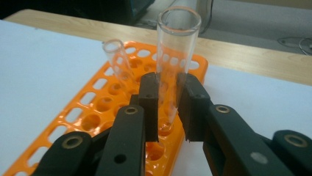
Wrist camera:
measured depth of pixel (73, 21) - 0.435m
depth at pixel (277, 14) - 1.597m
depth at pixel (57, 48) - 0.324m
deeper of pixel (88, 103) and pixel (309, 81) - pixel (309, 81)
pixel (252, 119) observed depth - 0.198m
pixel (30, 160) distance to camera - 0.141m
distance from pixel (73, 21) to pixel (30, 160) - 0.401m
